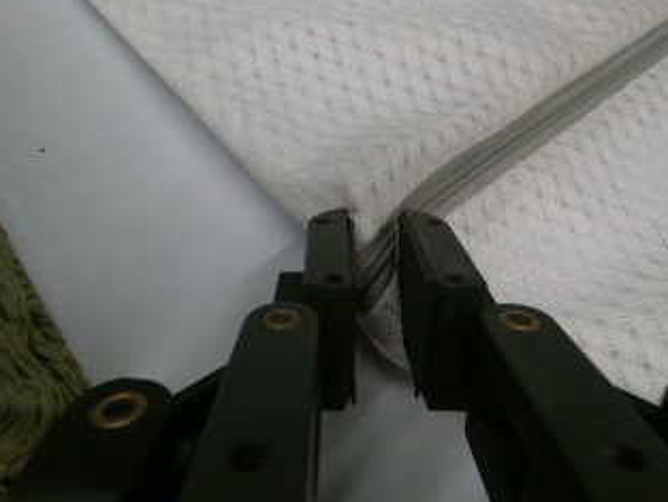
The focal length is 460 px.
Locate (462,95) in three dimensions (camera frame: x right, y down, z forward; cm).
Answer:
(3.5, -4.3, 12.6)

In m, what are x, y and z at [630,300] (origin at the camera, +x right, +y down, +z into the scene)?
(0.070, 0.012, 0.107)

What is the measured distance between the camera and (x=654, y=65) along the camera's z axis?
0.155 meters

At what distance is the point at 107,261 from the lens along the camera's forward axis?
11.6cm

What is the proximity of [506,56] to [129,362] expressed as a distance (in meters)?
0.128

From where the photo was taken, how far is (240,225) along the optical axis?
0.121 meters

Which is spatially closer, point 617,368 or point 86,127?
point 617,368

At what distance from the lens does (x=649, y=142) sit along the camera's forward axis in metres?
0.137

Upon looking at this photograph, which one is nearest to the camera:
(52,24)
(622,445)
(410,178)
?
(622,445)

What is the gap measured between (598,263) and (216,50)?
0.118 m

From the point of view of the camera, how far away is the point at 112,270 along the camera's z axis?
0.115m

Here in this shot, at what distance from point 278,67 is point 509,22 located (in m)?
0.076

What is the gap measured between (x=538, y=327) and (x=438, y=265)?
0.019 m

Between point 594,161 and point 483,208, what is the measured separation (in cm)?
4.1

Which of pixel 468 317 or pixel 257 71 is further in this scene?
pixel 257 71

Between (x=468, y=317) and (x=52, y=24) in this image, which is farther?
(x=52, y=24)

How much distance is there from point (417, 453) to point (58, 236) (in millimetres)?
102

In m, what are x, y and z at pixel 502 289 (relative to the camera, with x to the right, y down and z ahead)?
(0.039, 0.009, 0.105)

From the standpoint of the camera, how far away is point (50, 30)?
0.150m

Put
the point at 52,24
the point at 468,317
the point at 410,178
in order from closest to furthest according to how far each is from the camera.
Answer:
1. the point at 468,317
2. the point at 410,178
3. the point at 52,24

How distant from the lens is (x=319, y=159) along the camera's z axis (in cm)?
11.4

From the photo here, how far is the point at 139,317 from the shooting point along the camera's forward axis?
0.110 m

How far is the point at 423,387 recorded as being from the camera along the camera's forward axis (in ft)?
0.271
